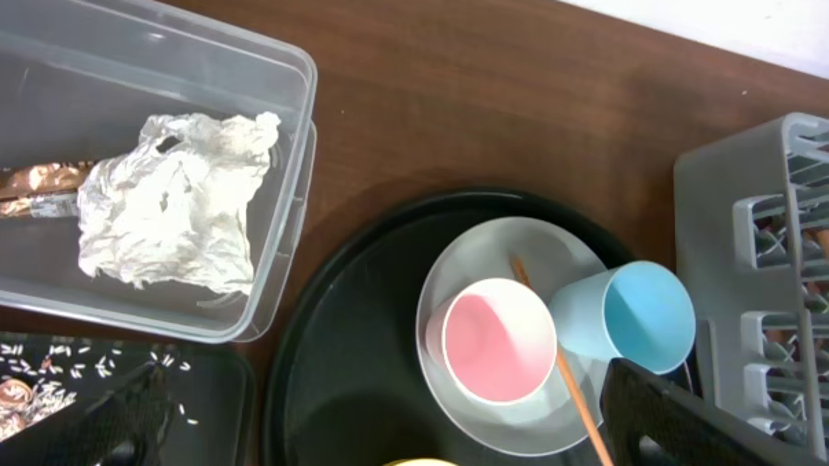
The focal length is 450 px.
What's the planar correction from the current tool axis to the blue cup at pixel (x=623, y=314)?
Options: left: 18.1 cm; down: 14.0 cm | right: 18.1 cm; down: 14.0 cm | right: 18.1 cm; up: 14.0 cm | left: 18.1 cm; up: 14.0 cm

right: 18.1 cm; down: 14.0 cm

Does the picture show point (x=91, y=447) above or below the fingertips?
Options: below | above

below

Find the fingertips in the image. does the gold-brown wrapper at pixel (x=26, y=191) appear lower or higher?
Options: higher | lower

higher

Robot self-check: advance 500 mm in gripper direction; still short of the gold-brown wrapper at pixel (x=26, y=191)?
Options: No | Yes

No

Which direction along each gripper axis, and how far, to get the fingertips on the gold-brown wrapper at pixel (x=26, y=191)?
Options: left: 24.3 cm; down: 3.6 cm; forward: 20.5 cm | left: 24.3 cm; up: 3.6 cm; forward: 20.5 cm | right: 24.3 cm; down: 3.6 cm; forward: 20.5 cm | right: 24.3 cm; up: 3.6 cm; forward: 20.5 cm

left: 24.3 cm; down: 3.6 cm; forward: 20.5 cm

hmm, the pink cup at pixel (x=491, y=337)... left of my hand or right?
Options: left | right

right

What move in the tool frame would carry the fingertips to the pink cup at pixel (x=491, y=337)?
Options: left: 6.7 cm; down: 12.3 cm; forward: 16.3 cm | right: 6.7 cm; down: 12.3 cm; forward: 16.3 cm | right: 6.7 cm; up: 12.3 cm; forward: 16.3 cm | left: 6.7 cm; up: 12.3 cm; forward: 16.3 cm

right: 6.7 cm; down: 12.3 cm; forward: 16.3 cm

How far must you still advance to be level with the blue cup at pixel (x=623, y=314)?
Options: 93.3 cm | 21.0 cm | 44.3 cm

21.0 cm

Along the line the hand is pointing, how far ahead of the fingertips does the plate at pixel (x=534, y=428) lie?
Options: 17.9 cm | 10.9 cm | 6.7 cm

17.9 cm

